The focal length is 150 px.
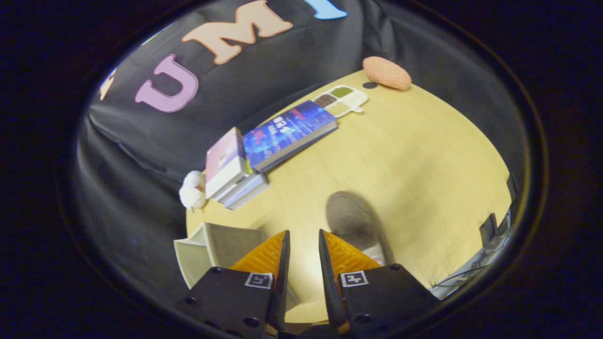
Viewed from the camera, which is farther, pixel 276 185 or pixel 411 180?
pixel 276 185

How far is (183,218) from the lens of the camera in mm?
633

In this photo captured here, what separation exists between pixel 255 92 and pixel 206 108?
24.3cm

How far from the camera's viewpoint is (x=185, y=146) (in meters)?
0.617

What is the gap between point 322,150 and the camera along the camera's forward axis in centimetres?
38.5

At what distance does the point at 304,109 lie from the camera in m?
0.446

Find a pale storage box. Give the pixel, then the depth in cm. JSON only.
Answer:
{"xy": [207, 247], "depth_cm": 18.5}

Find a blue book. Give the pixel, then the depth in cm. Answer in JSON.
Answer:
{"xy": [289, 134], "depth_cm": 39.5}

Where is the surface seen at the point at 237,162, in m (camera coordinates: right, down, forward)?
(-0.177, -0.040, 0.375)

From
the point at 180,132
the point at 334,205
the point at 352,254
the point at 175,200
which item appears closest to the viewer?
the point at 352,254

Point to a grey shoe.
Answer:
(351, 217)

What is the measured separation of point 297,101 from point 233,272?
635 mm

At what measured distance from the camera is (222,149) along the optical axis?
0.456 metres

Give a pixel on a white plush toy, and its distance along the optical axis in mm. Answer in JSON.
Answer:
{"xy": [192, 190], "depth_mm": 469}

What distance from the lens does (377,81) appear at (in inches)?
15.38

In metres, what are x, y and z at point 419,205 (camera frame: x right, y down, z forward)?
(0.219, 0.066, 0.230)

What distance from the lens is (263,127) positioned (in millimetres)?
461

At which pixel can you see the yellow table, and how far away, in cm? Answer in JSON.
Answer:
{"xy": [424, 165], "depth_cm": 25.8}

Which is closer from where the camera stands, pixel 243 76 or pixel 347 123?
pixel 347 123

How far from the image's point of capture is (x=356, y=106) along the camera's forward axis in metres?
0.389

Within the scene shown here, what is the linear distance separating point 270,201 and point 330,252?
30.7cm

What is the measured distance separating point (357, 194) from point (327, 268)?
23.8 cm
